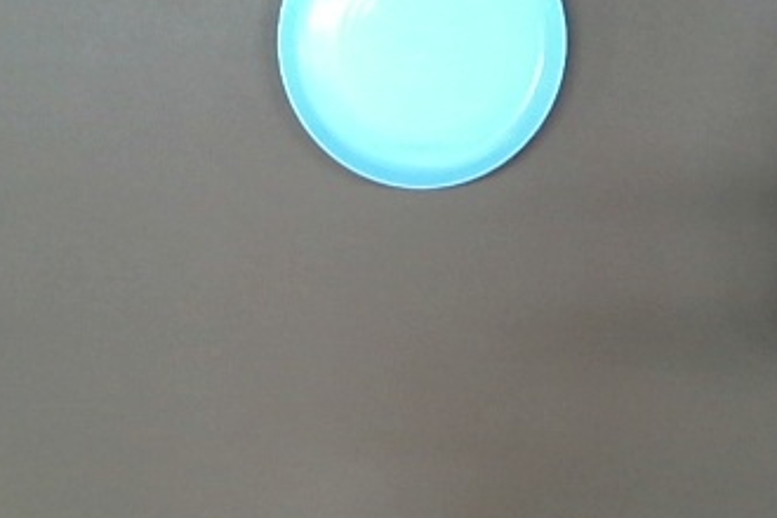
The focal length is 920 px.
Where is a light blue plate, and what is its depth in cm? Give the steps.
Position in the image: (422, 24)
Endpoints: (279, 41), (566, 41)
Size in the image = 566 − 279 = 287 px
Physical size ≈ 18.5 cm
Distance = focal length × physical size / size in the image = 920 × 18.5 / 287 = 59.3 cm
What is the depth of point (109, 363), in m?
0.652
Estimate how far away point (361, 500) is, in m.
0.667
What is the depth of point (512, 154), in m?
0.598
